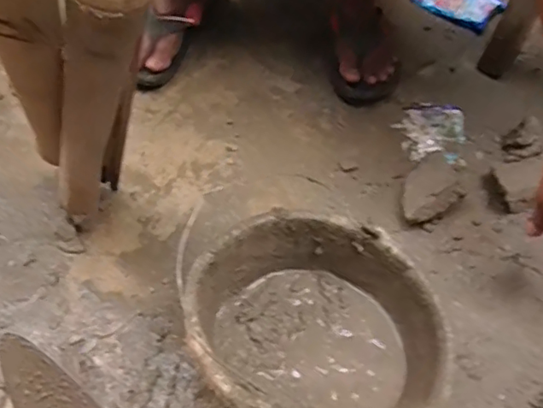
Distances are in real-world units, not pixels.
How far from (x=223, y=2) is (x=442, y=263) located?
1.990 feet

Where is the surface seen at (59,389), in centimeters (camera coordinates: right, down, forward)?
(-10.9, 9.5, 27.4)

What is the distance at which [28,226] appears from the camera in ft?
2.30

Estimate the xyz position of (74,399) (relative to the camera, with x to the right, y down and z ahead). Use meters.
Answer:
(-0.101, 0.100, 0.274)

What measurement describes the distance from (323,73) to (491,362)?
511 mm

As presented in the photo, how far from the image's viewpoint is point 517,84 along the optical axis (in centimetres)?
93.6

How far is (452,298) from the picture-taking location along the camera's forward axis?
69.6 centimetres

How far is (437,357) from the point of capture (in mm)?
503

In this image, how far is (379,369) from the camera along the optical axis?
0.55m

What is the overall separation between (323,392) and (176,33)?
60.6 cm

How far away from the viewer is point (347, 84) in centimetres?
88.9

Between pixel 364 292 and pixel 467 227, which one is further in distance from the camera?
pixel 467 227

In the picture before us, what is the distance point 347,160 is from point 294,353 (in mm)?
345

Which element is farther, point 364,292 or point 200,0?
point 200,0

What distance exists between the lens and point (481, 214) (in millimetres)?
776

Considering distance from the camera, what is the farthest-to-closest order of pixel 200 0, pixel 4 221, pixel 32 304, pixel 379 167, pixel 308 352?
pixel 200 0, pixel 379 167, pixel 4 221, pixel 32 304, pixel 308 352

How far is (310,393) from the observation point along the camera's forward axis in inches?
20.53

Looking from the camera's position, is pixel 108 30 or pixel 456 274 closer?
pixel 108 30

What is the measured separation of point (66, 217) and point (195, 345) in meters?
0.31

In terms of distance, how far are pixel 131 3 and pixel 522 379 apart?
1.886ft

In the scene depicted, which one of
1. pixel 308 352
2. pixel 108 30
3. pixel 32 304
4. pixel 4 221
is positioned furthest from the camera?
pixel 4 221

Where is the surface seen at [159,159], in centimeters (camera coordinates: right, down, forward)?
(-16.1, -6.3, 78.3)

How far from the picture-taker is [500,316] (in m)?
0.69
